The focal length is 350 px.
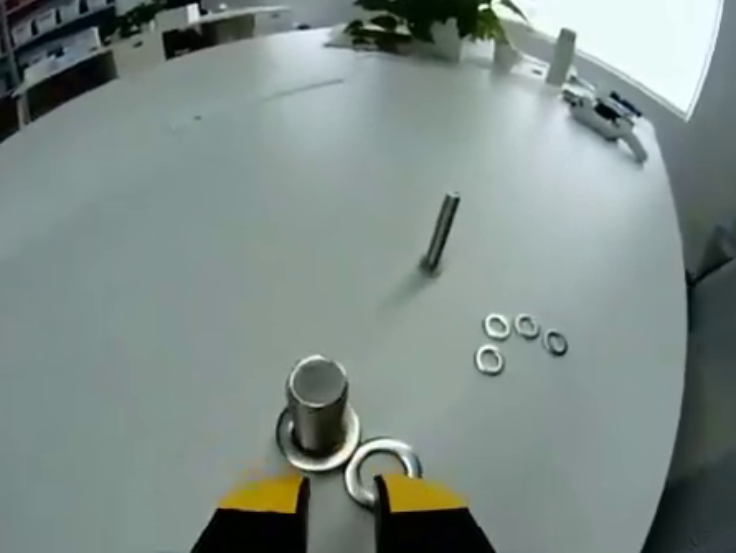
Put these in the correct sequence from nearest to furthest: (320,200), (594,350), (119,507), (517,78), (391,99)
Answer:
1. (119,507)
2. (594,350)
3. (320,200)
4. (391,99)
5. (517,78)

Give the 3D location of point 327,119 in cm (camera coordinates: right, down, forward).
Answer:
(-4.4, -18.9, 38.7)

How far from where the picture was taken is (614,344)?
210 mm

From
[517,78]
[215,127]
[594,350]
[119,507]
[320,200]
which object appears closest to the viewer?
[119,507]

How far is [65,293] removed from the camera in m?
0.184

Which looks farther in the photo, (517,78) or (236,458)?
(517,78)

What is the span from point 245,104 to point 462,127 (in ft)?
0.952

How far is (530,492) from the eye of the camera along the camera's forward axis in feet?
0.454

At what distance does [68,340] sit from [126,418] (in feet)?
0.260

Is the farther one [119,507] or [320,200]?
[320,200]

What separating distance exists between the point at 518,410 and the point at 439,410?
48mm

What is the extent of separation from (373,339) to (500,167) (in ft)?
0.888

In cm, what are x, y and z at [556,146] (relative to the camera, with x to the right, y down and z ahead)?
(29.2, -20.7, 45.6)

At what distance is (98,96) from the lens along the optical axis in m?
0.526

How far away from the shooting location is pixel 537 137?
457mm

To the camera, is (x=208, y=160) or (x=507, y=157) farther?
(x=507, y=157)

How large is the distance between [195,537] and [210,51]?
101.5 cm

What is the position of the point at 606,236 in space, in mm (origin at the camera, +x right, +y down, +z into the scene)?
(253, -50, 306)

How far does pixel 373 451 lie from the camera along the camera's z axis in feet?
0.484

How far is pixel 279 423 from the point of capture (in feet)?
0.456

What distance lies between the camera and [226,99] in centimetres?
43.2

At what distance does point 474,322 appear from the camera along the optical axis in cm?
20.7

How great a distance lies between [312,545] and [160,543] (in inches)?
2.81
